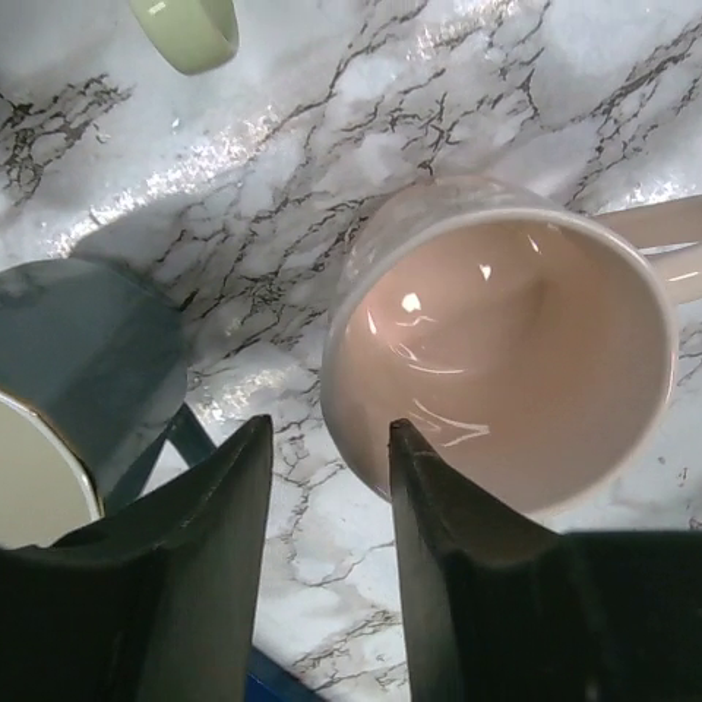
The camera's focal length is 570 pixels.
L/R of the mug seen at 505,321 w.r.t. gripper: Right.
the mug seen at 505,321 offset from the jaw tips along pointing direction: 68 mm.
